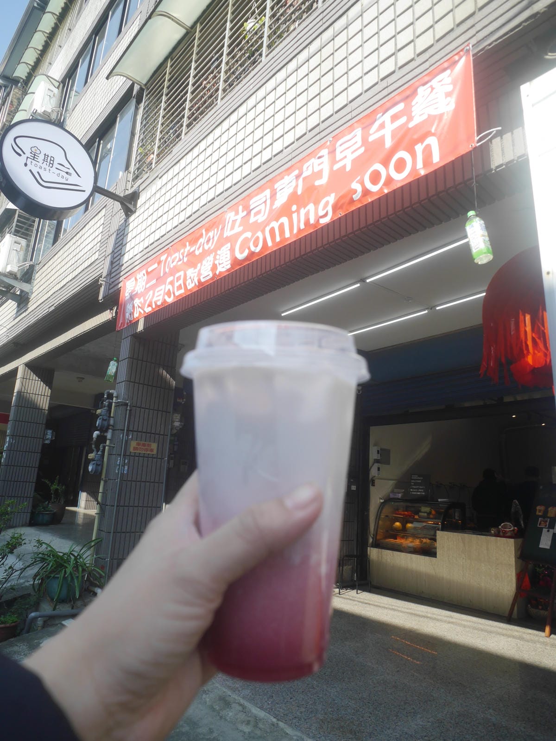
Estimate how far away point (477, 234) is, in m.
2.263
